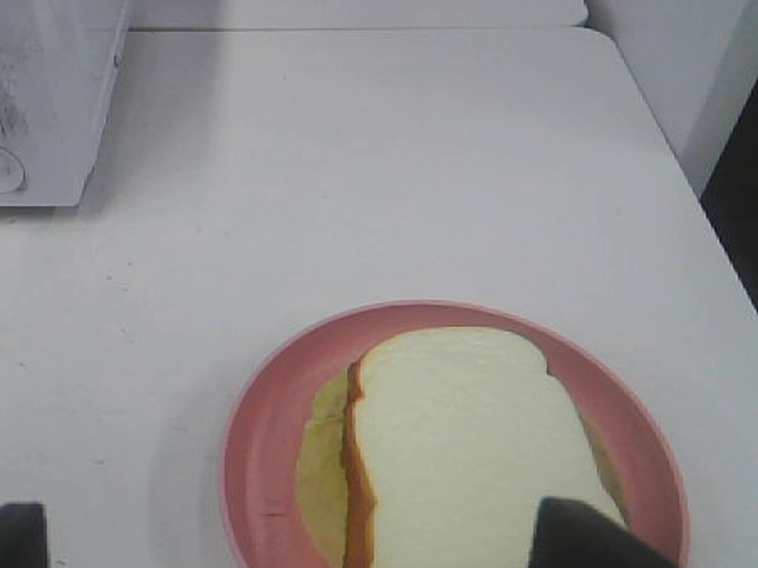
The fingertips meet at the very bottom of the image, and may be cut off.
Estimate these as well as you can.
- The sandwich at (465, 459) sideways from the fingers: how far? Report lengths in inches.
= right 3.2
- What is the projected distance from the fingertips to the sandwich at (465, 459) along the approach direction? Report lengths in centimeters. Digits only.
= 21.4
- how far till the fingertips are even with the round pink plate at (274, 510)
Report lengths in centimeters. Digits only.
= 23.9
